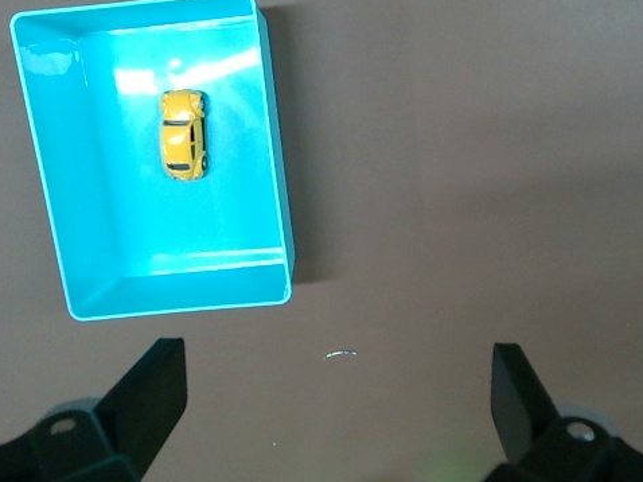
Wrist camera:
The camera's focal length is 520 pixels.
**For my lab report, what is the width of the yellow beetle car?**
4.7 centimetres

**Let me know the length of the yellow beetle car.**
10.3 centimetres

